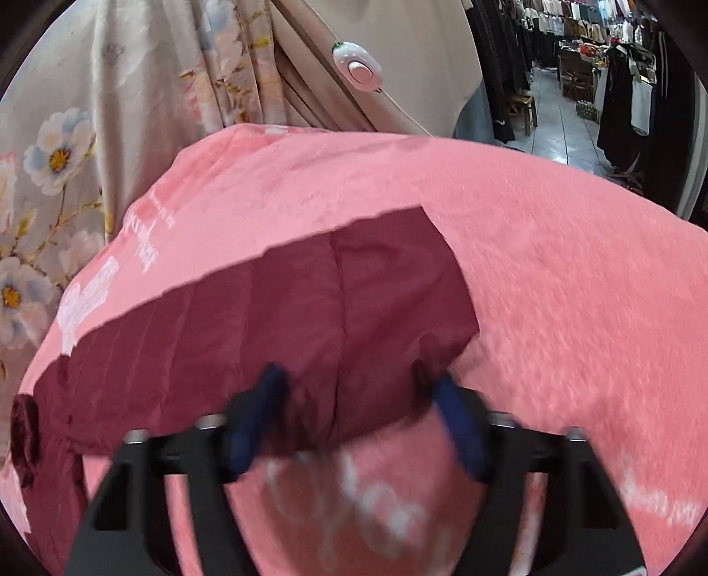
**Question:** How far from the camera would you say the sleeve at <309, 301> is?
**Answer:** Approximately 14.2 centimetres

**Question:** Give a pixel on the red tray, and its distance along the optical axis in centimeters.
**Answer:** I'd need a view that shows the red tray, and this one doesn't.

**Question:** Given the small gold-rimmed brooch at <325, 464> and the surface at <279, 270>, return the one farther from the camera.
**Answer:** I don't see a small gold-rimmed brooch.

